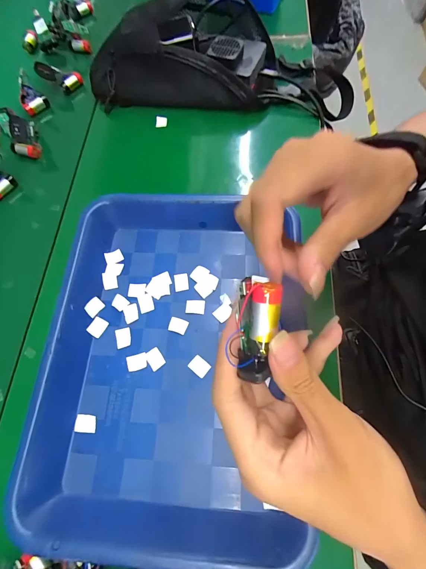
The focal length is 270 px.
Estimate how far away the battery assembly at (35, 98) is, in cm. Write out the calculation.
Opposite edges: (18, 72), (49, 107)
True span ~ 7.3 cm
Span in pixels = sqrt((49 - 18)**2 + (107 - 72)**2) = 47 px
Distance from the camera = focal length * true span / span in pixels = 270 * 7.3 / 47 = 41.9 cm
